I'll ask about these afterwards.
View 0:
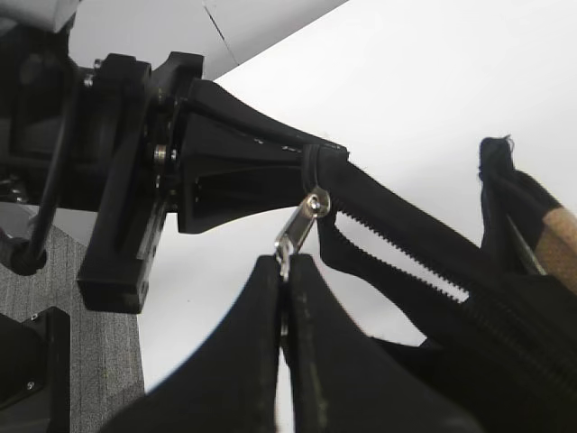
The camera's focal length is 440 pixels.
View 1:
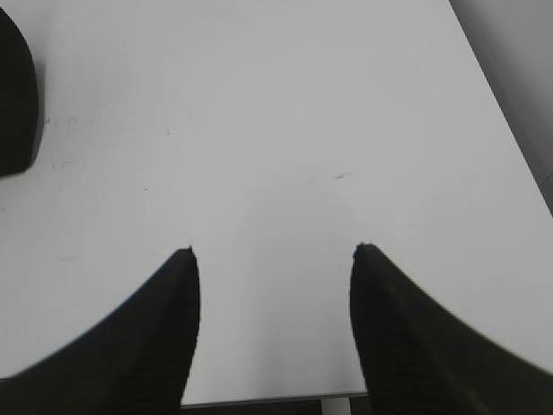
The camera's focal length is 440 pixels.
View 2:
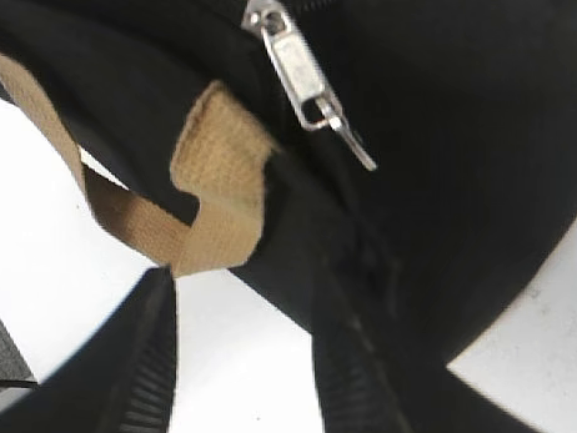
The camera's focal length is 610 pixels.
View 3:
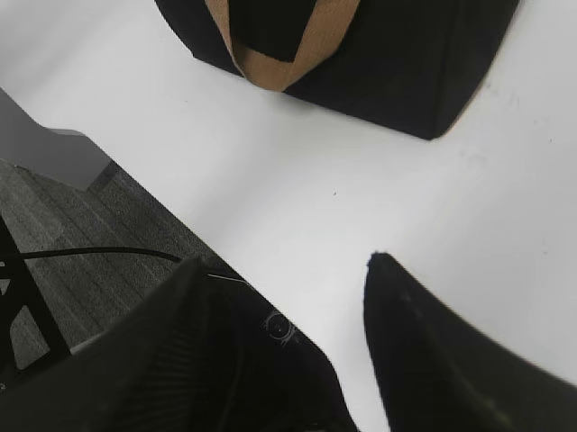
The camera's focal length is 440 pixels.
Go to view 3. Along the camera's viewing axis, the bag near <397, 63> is 27.7 centimeters out.
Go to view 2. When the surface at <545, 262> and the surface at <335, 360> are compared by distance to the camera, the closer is the surface at <335, 360>.
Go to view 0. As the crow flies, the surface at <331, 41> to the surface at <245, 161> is 39.4 centimeters.
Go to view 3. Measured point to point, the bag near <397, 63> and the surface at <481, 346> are 23.1 centimeters apart.
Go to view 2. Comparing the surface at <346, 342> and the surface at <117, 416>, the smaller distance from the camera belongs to the surface at <117, 416>.
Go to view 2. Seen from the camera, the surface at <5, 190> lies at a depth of 40.7 centimeters.
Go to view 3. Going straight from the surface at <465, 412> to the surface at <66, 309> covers 137.8 centimeters.
